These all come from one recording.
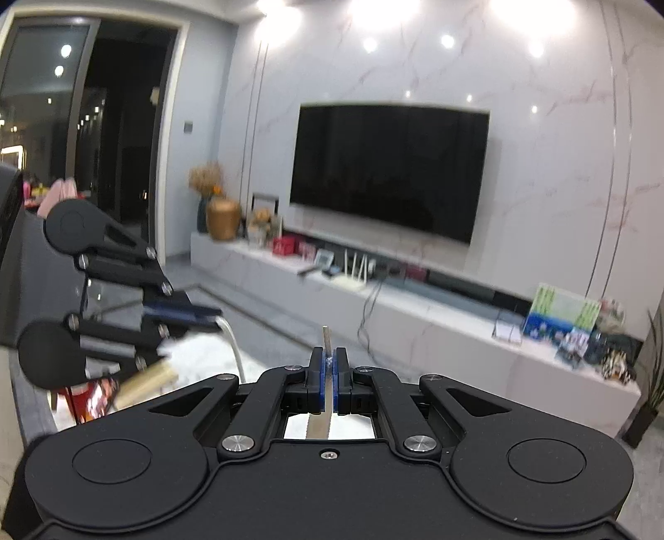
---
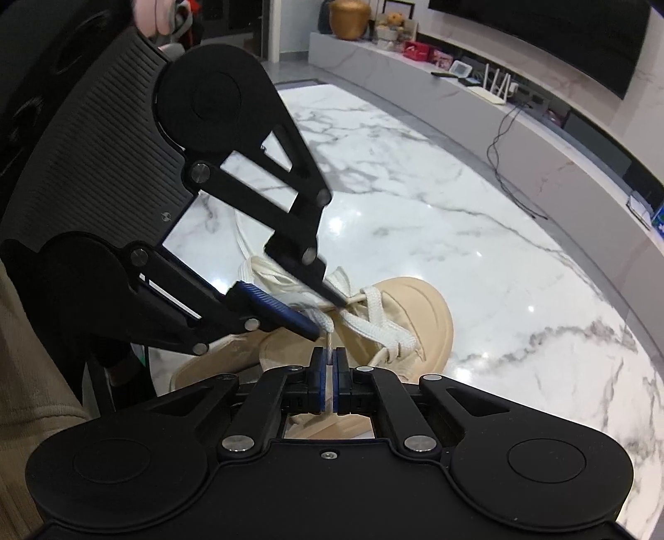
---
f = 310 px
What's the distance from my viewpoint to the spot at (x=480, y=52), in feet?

approx. 4.1 feet

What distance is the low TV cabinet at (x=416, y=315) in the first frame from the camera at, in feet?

approx. 5.0 feet

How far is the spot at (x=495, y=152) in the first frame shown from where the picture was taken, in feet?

approx. 4.4 feet

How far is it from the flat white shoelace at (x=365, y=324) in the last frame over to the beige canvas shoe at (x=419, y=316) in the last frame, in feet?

approx. 0.2 feet

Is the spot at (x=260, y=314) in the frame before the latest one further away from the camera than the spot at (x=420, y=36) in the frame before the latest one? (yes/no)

yes

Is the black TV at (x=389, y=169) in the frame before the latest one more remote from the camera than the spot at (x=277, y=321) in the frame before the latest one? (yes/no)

no

